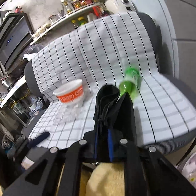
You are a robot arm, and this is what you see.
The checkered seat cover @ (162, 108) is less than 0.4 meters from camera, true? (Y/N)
Y.
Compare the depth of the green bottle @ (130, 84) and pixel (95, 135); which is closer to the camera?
pixel (95, 135)
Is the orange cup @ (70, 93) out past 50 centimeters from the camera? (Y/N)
N.
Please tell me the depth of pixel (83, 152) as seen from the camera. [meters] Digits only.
0.068
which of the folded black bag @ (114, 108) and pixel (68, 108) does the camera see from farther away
pixel (68, 108)
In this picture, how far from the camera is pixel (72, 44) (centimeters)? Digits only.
39.5
